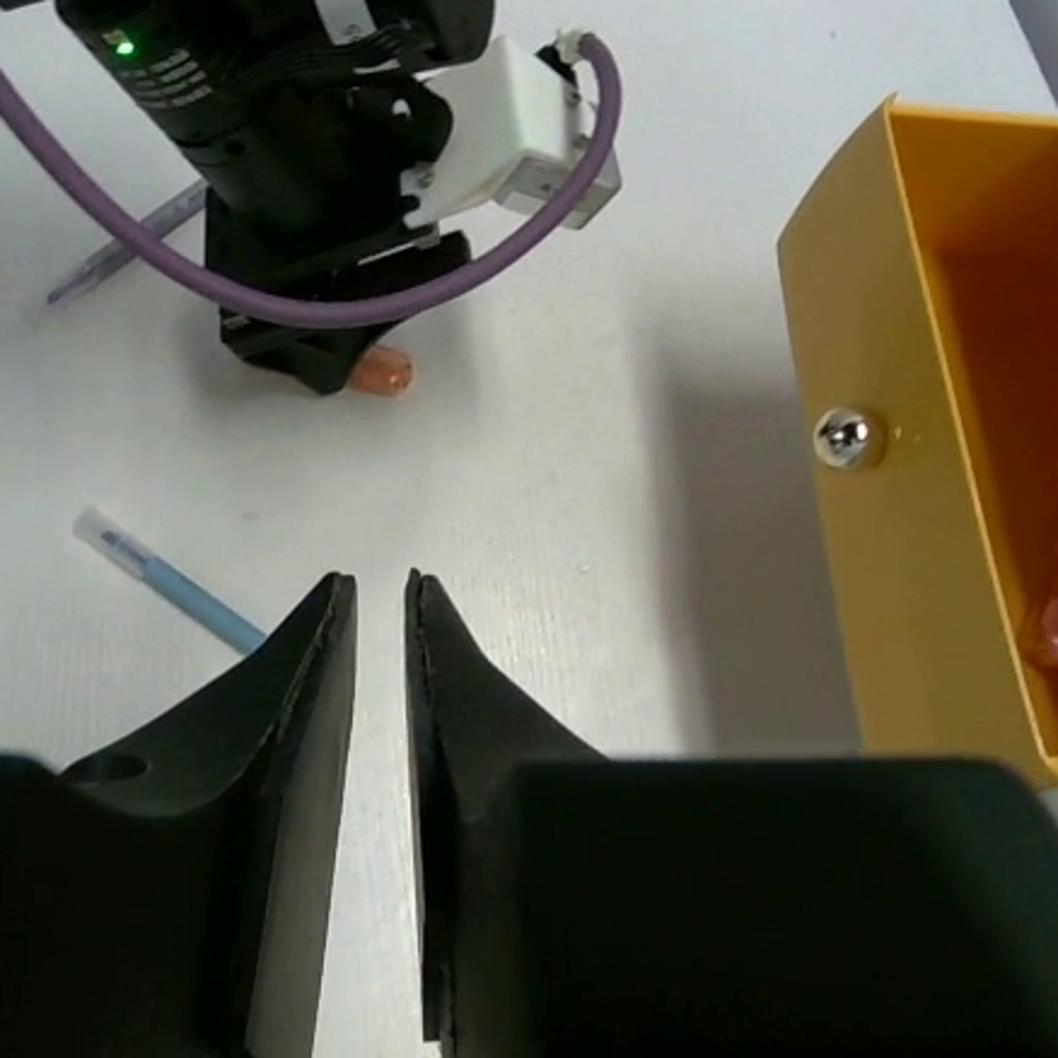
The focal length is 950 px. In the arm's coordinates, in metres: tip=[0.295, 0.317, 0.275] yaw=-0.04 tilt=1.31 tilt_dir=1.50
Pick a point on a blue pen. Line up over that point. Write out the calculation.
Blue pen: at (95, 527)
Where the gripper would land: (332, 791)
Error right in the picture ~ -0.108 m
Error up in the picture ~ 0.108 m
Picture right, in the arm's axes = (cos(yaw), sin(yaw)) = (cos(-0.04), sin(-0.04)) = (0.999, -0.040)
Picture up, in the arm's axes = (-sin(yaw), cos(yaw)) = (0.040, 0.999)
Move = error right * picture right + error up * picture up = -0.108 * (0.999, -0.040) + 0.108 * (0.040, 0.999) = (-0.104, 0.112) m
Target = tip + move = (0.295, 0.317) + (-0.104, 0.112) = (0.191, 0.429) m
Length of the move = sqrt((-0.104)**2 + 0.112**2) = 0.153 m
Lined up already (within 0.02 m)? 0.153 >= 0.02, so no
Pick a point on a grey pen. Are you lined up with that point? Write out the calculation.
Grey pen: at (182, 213)
Where the gripper would land: (332, 791)
Error right in the picture ~ -0.089 m
Error up in the picture ~ 0.275 m
Picture right, in the arm's axes = (cos(yaw), sin(yaw)) = (cos(-0.04), sin(-0.04)) = (0.999, -0.040)
Picture up, in the arm's axes = (-sin(yaw), cos(yaw)) = (0.040, 0.999)
Move = error right * picture right + error up * picture up = -0.089 * (0.999, -0.040) + 0.275 * (0.040, 0.999) = (-0.078, 0.278) m
Target = tip + move = (0.295, 0.317) + (-0.078, 0.278) = (0.217, 0.595) m
Length of the move = sqrt((-0.078)**2 + 0.278**2) = 0.289 m
Lined up (within 0.02 m)? 0.289 >= 0.02, so no
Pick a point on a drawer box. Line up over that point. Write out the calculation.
Drawer box: at (986, 271)
Where the gripper would land: (332, 791)
Error right in the picture ~ 0.253 m
Error up in the picture ~ 0.195 m
Picture right, in the arm's axes = (cos(yaw), sin(yaw)) = (cos(-0.04), sin(-0.04)) = (0.999, -0.040)
Picture up, in the arm's axes = (-sin(yaw), cos(yaw)) = (0.040, 0.999)
Move = error right * picture right + error up * picture up = 0.253 * (0.999, -0.040) + 0.195 * (0.040, 0.999) = (0.261, 0.185) m
Target = tip + move = (0.295, 0.317) + (0.261, 0.185) = (0.556, 0.502) m
Length of the move = sqrt(0.261**2 + 0.185**2) = 0.320 m
Lined up already (within 0.02 m)? 0.320 >= 0.02, so no
